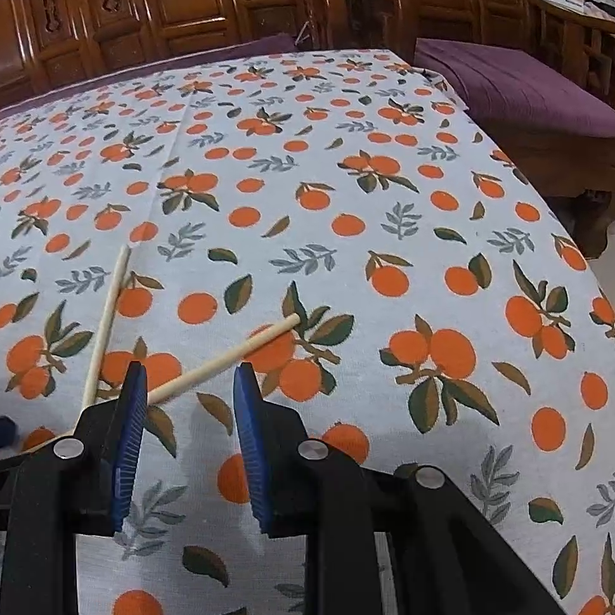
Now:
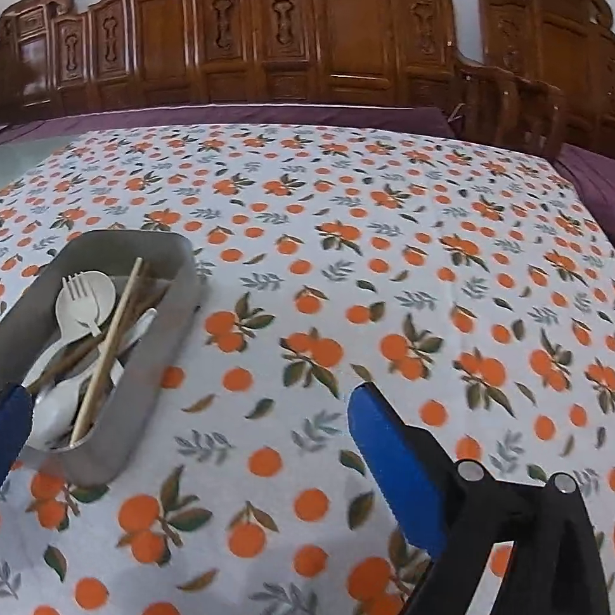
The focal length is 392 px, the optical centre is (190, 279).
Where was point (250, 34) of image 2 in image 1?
[77, 10]
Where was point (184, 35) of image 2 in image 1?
[16, 30]
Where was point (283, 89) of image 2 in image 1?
[118, 56]
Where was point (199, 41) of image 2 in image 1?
[31, 31]
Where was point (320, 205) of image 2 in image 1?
[38, 183]
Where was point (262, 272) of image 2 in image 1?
out of view
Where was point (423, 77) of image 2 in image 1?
[265, 5]
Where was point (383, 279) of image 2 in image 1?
[53, 261]
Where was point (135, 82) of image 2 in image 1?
out of view
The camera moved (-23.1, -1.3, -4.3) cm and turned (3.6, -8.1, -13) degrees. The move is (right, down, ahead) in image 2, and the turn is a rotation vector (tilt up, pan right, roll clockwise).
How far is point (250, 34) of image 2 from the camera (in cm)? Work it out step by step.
Same point in image 1: (77, 10)
Lens distortion: too large to triangulate
Depth by eye ≈ 117.0 cm
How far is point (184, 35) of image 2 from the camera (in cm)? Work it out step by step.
Same point in image 1: (16, 30)
Lens distortion: too large to triangulate
Depth by eye ≈ 126.4 cm
